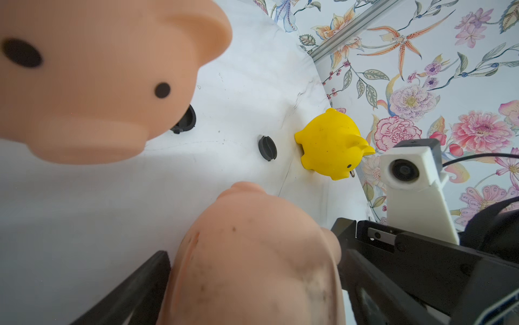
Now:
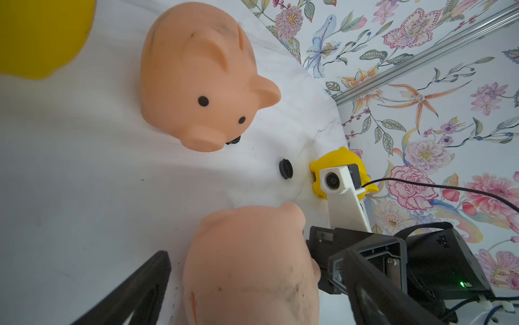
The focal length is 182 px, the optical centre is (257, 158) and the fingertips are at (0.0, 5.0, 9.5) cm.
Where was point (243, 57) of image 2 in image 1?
out of view
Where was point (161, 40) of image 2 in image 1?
out of view
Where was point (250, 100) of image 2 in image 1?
[172, 46]
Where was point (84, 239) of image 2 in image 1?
out of view
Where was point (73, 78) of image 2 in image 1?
out of view
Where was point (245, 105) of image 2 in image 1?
[160, 58]
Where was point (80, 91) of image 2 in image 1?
out of view
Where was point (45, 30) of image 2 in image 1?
out of view
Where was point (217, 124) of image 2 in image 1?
[106, 108]
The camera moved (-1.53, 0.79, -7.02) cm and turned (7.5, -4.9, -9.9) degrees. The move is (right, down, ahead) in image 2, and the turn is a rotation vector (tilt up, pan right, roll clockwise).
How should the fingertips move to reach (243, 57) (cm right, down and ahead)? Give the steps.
In image 1: out of view, so can't triangulate
Estimated depth: about 14.2 cm
Right of the camera: about -1.1 cm
Down from the camera: about -7.4 cm
Offset = (right, down, depth) - fingertips = (-1.1, -7.4, 14.2) - (0.0, 5.0, 9.5) = (-1.1, -12.4, 4.7) cm
Between the fingers? no
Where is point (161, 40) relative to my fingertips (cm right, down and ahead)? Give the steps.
In image 1: out of view, so can't triangulate
Estimated depth: about 12.6 cm
Right of the camera: about -6.7 cm
Down from the camera: about -7.7 cm
Offset = (right, down, depth) - fingertips = (-6.7, -7.7, 12.6) - (0.0, 5.0, 9.5) = (-6.7, -12.7, 3.1) cm
Between the fingers? no
